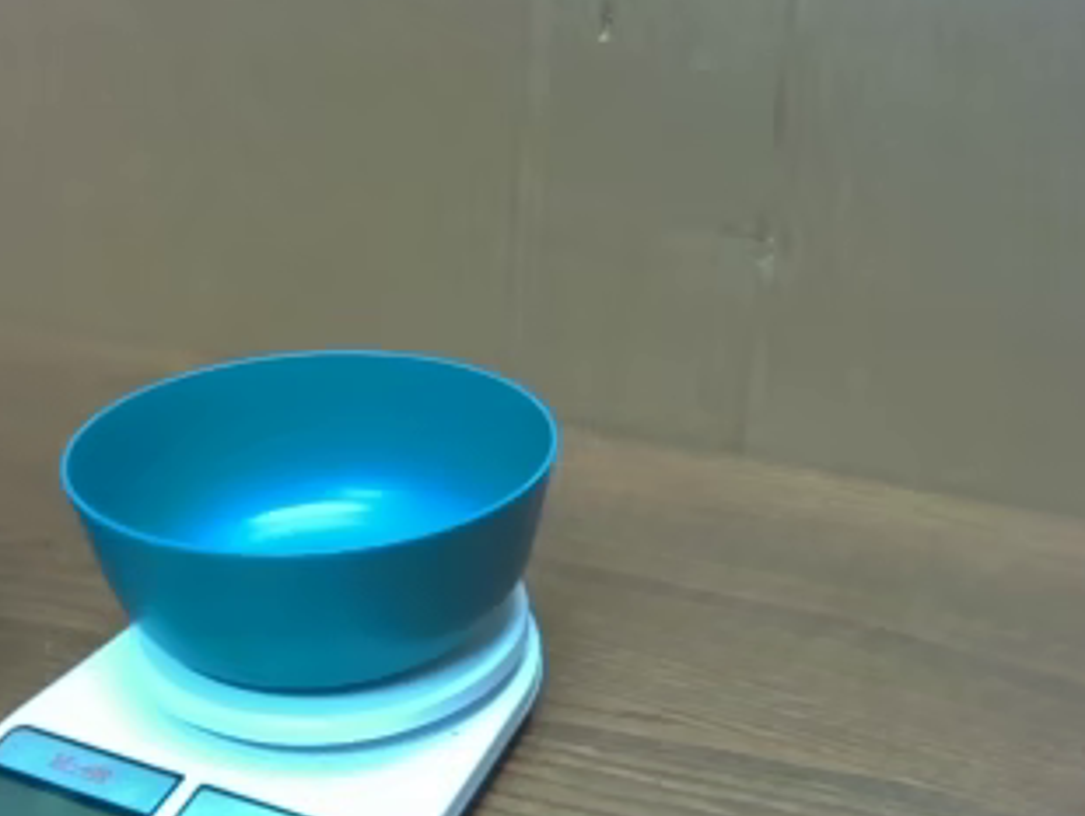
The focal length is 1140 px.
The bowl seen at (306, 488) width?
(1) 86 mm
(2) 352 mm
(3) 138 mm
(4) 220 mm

(3) 138 mm

